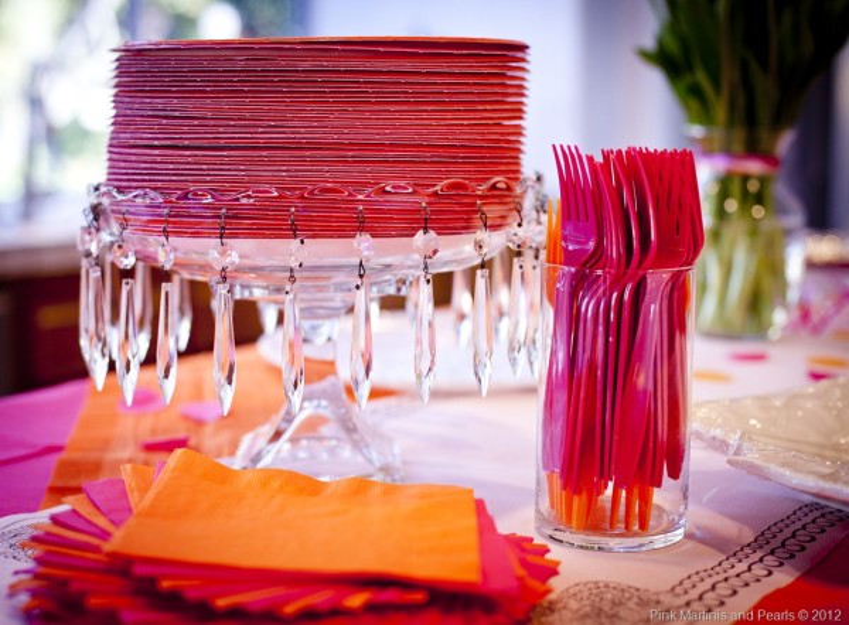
Prompt: How far is the orange napkin at column 302, row 523 located from the bundle of plastic forks at column 617, row 335, in m? Answer in JSON.
Response: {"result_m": 0.183}

Prompt: how far the crystal prism pendant at column 224, row 348 from the stack of pink plates at column 316, row 135
(in m) Answer in JSON.
Response: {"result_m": 0.124}

Prompt: Out of the stack of folded napkins at column 278, row 552 and the crystal prism pendant at column 224, row 348, which one is the farther away? Answer in JSON.
Response: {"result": "crystal prism pendant"}

Prompt: What's the camera's distance to the glass cake stand at column 320, row 314, in m? Answer in JSON.
Response: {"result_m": 0.944}

